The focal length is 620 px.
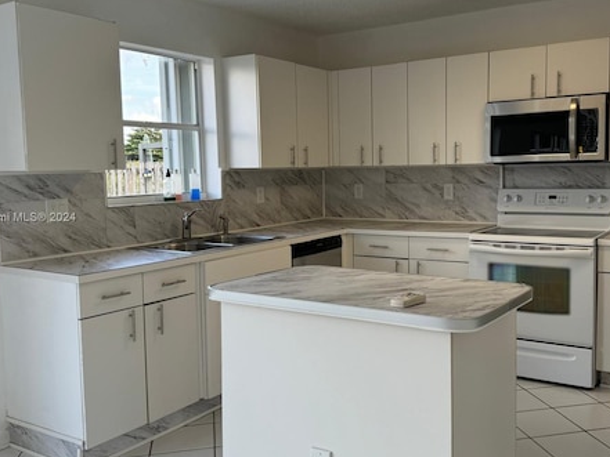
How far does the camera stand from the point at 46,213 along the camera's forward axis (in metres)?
3.33

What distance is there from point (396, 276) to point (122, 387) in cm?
148

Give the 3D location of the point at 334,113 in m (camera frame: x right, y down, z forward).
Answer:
(0.23, -0.92, 4.92)

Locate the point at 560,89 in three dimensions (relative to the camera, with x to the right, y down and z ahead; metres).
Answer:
(1.65, -0.90, 3.87)

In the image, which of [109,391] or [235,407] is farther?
[109,391]

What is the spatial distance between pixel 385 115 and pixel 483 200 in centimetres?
99

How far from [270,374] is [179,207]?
2127 mm

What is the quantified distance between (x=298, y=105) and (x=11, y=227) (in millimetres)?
2195

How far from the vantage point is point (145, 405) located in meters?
3.14

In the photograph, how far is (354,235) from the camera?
461 cm

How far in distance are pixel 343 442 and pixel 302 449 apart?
0.58ft

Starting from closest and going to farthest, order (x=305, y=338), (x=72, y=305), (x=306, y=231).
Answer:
(x=305, y=338)
(x=72, y=305)
(x=306, y=231)

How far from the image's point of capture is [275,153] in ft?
14.4

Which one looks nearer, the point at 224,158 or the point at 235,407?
the point at 235,407

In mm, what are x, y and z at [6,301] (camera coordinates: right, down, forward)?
(-1473, 361, 3157)

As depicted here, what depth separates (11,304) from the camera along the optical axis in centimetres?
313

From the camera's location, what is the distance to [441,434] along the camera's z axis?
71.8 inches

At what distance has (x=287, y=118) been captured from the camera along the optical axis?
449 cm

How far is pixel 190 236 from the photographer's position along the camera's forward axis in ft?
13.2

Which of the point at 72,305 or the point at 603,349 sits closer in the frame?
the point at 72,305

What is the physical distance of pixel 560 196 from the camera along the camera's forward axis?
4.15m

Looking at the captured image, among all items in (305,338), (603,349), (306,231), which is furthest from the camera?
(306,231)

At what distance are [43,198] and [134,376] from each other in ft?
3.48
